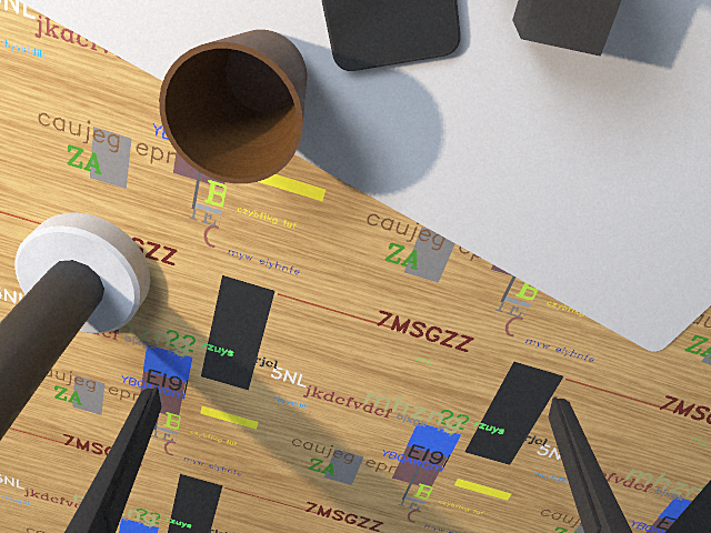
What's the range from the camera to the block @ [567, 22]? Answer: 32.6 centimeters
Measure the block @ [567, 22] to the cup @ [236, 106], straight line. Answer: 19.1 centimeters
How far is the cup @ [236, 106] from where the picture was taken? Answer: 40.1 centimeters
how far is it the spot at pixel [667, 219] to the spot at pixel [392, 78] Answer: 19.3 centimeters
